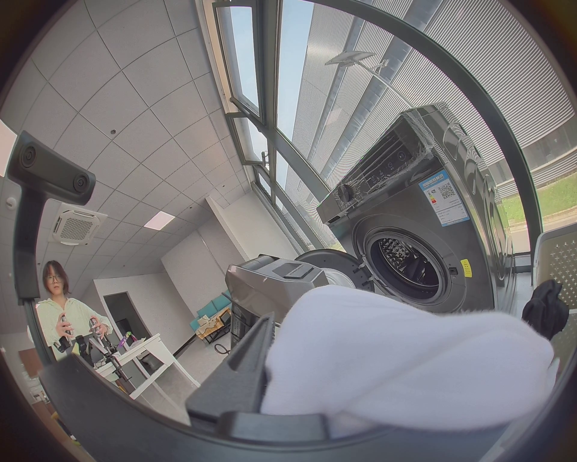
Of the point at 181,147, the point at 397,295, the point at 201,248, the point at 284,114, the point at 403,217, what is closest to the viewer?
the point at 403,217

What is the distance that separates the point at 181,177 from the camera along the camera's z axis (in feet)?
8.577

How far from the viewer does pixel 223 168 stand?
3259mm

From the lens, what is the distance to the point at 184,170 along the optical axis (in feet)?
8.311

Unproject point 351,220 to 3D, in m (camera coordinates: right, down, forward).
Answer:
(0.238, -0.036, 0.556)

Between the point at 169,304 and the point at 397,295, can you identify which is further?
the point at 169,304

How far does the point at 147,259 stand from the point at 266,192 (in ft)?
14.597

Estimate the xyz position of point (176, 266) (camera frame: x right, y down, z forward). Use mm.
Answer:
(-3561, 1180, 4301)

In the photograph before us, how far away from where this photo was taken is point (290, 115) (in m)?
1.392

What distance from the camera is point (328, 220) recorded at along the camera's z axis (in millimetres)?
701

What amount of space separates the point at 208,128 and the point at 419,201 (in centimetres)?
290.6

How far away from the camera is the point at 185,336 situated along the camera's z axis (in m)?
4.021

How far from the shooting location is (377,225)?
45.3 cm

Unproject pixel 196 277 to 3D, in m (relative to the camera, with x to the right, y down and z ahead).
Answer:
(-2.785, 1.462, 4.275)

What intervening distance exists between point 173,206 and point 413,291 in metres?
4.172

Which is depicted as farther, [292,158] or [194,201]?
[194,201]

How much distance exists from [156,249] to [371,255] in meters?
5.469

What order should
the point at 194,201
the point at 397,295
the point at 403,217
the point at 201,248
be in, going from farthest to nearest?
the point at 201,248 → the point at 194,201 → the point at 397,295 → the point at 403,217

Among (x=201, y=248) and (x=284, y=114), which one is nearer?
(x=284, y=114)

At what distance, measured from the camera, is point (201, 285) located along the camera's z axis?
4.238 metres

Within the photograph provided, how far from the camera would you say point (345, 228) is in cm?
63.2

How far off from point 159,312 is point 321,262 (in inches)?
227.41

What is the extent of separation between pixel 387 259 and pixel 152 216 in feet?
13.520
